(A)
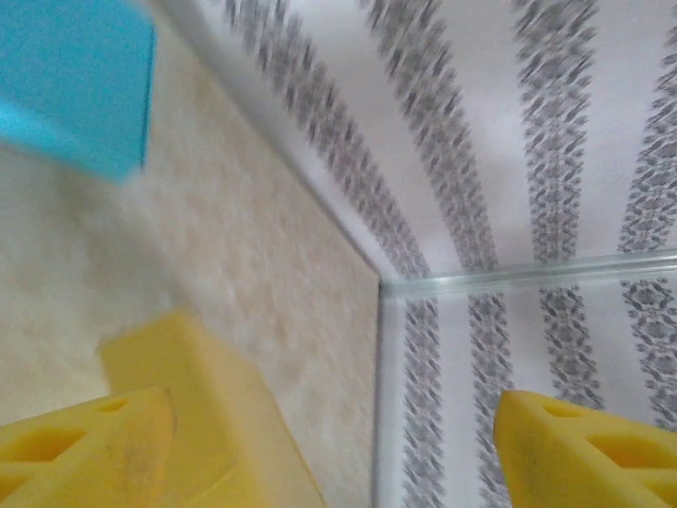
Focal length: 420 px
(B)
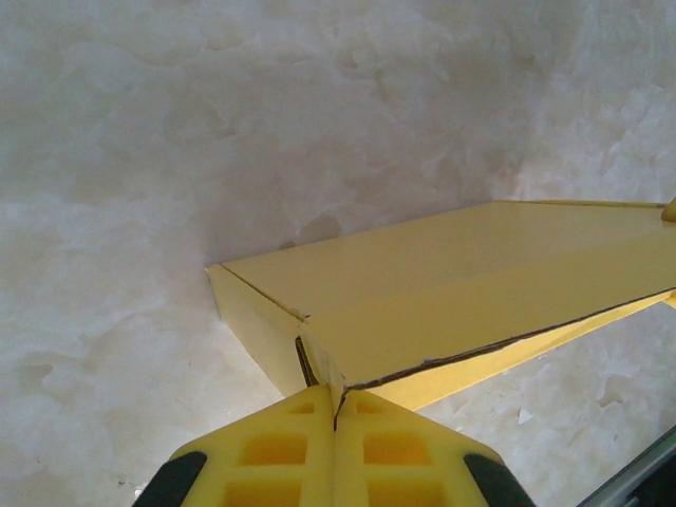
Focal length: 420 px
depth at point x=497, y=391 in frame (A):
75.2 cm
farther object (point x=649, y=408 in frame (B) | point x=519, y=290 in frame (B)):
point x=649, y=408 in frame (B)
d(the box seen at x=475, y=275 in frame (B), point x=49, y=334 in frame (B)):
18.6 cm
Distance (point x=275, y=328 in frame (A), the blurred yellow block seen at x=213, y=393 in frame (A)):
36.5 cm
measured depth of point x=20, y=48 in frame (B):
18.1 cm
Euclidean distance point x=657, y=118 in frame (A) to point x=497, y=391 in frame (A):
49.5 cm
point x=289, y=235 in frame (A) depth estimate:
55.7 cm
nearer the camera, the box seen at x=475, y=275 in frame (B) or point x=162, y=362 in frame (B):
the box seen at x=475, y=275 in frame (B)
